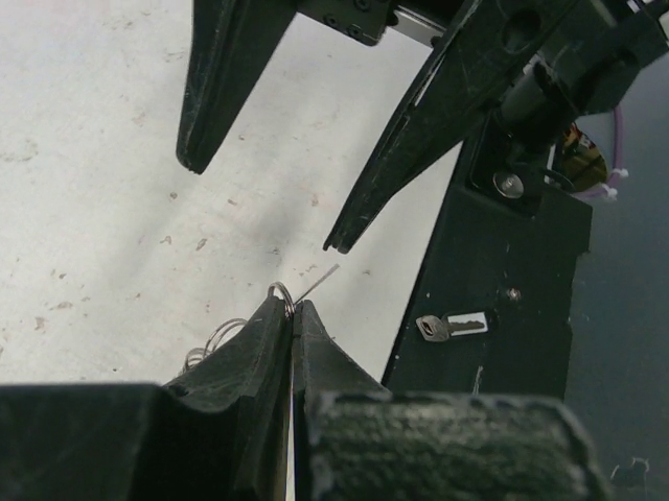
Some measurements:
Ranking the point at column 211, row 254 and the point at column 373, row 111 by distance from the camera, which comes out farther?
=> The point at column 373, row 111.
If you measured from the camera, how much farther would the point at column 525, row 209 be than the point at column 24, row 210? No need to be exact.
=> ~12 cm.
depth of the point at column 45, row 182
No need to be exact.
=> ~31 cm.
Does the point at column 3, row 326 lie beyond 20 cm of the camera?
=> Yes.
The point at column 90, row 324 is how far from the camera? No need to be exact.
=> ~28 cm.
